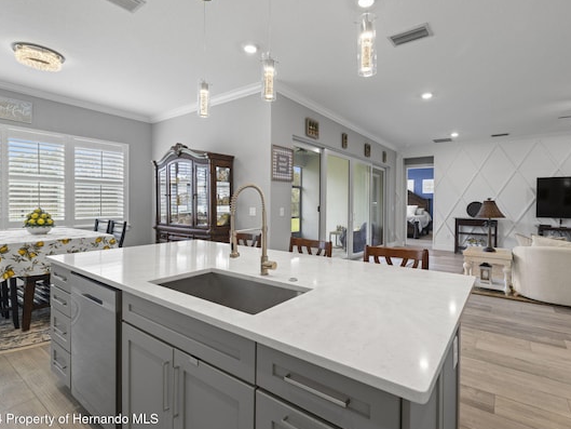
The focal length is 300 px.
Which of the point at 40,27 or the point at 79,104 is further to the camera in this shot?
the point at 79,104

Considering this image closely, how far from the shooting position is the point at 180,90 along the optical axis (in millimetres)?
4046

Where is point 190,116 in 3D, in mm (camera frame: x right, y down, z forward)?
(-1473, -1551, 4761)

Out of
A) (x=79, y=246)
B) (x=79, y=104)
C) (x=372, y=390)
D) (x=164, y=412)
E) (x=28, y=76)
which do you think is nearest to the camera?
(x=372, y=390)

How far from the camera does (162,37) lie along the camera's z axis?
2724 mm

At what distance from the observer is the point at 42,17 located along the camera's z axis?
2513 mm

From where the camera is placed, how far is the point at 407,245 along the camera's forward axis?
811 cm

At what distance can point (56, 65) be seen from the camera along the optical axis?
10.4 ft

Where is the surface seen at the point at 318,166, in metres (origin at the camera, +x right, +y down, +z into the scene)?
(0.56, -0.77, 4.76)

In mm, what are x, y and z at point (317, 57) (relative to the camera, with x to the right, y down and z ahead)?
(339, -1594, 2964)

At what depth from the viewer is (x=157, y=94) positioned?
4.24m

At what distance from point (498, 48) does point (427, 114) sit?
2.16 m

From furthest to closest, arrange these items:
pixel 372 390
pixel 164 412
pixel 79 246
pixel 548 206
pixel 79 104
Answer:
pixel 548 206
pixel 79 104
pixel 79 246
pixel 164 412
pixel 372 390

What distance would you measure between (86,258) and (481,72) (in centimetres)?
412

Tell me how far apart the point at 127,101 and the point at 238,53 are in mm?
2476

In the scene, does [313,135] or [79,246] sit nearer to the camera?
[79,246]

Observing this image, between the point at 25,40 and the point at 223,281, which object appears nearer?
the point at 223,281

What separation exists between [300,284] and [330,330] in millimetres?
467

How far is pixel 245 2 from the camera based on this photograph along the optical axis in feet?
7.14

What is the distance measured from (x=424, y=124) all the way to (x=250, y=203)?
380cm

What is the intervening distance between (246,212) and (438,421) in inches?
130

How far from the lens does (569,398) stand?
1730mm

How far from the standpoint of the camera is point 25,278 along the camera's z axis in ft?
9.31
